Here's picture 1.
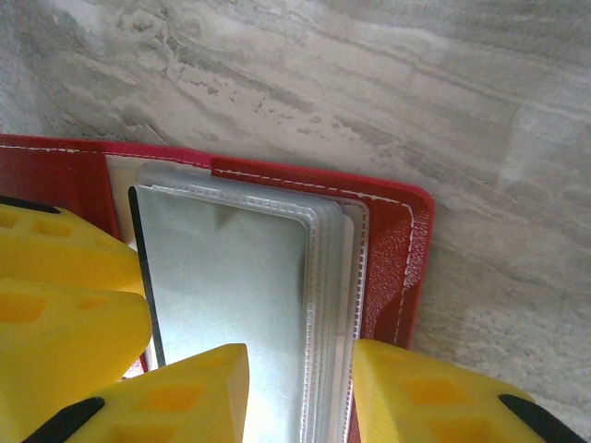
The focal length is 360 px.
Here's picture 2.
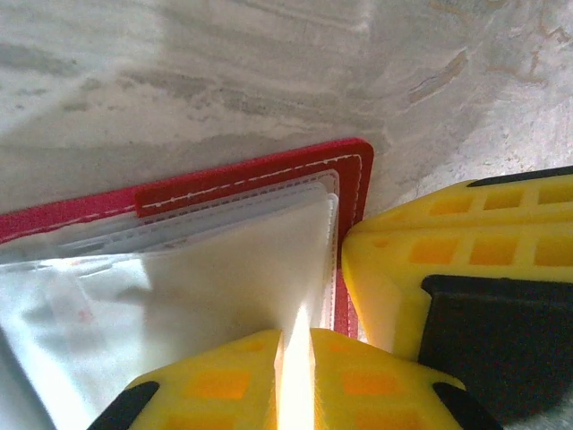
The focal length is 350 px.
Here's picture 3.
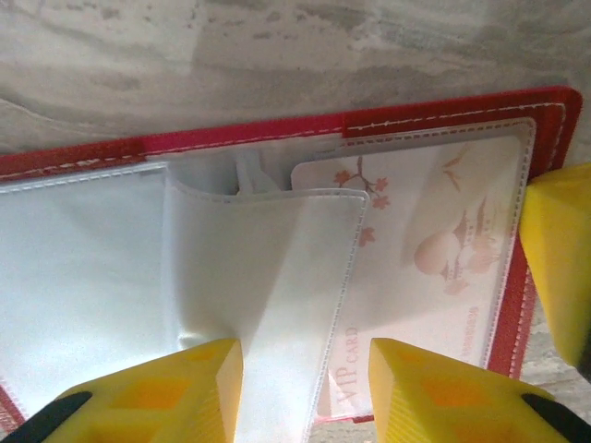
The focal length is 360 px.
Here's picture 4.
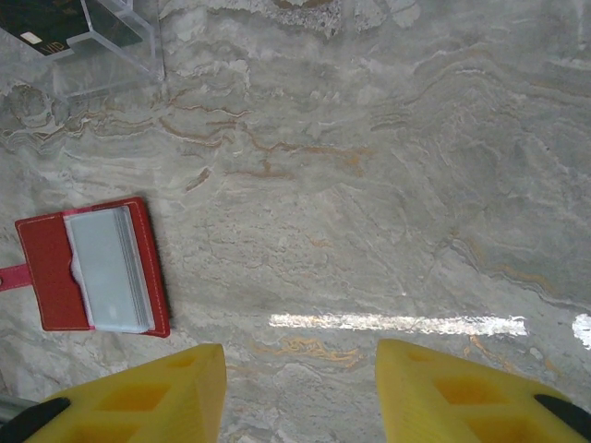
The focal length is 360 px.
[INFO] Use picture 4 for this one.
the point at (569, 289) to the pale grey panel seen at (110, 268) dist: 0.282 metres
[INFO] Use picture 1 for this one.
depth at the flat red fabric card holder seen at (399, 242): 0.078 metres
